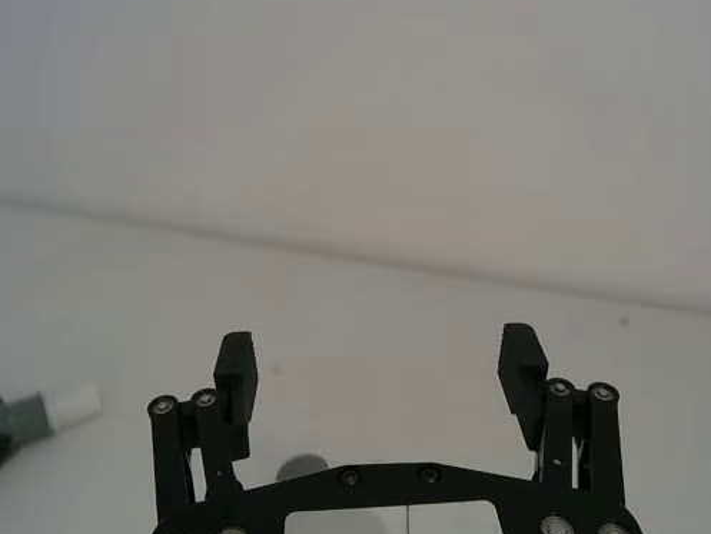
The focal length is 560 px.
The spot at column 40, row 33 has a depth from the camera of 44.8 cm.
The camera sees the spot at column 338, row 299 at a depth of 44.6 cm.
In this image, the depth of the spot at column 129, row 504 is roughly 28.5 cm.
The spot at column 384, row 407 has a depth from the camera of 35.2 cm.
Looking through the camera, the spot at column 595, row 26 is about 37.0 cm away.
